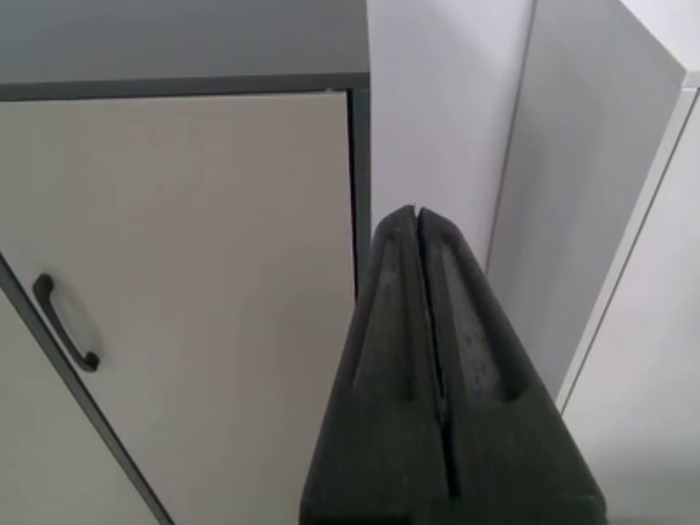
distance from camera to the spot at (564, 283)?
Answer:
Approx. 19.4 in.
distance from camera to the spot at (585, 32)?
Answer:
Approx. 16.6 in.
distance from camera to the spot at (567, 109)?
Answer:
Approx. 18.3 in.
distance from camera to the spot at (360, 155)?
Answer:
Approx. 13.4 in.
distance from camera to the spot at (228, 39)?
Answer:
Approx. 13.5 in.
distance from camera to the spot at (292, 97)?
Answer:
Approx. 12.4 in.
